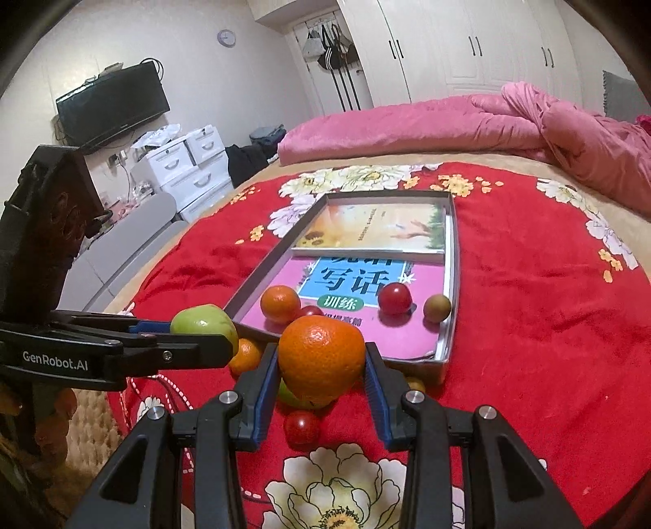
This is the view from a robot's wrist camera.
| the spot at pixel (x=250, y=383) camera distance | 8.6cm |
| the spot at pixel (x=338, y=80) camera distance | 243.9cm |
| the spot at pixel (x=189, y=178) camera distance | 125.7cm |
